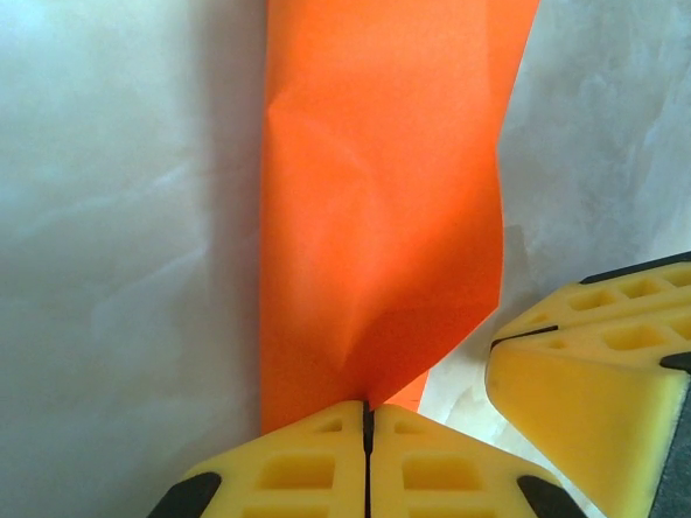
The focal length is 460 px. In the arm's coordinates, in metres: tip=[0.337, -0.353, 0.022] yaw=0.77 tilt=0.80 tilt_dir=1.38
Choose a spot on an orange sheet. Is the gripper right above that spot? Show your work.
Orange sheet: at (392, 68)
Spot straight below the gripper: (352, 418)
Error right in the image ≈ 0.000 m
Error up in the image ≈ 0.071 m
Image right, in the arm's axes = (cos(yaw), sin(yaw)) = (cos(0.77), sin(0.77)) = (0.718, 0.696)
Image up, in the arm's axes = (-sin(yaw), cos(yaw)) = (-0.696, 0.718)
Move = error right * image right + error up * image up = 0.000 * (0.718, 0.696) + 0.071 * (-0.696, 0.718) = (-0.049, 0.051) m
Target = tip + move = (0.337, -0.353) + (-0.049, 0.051) = (0.288, -0.302) m
Length of the move = sqrt((-0.049)^2 + 0.051^2) = 0.071 m
Lined up (within 0.02 m)? 0.071 >= 0.02, so no
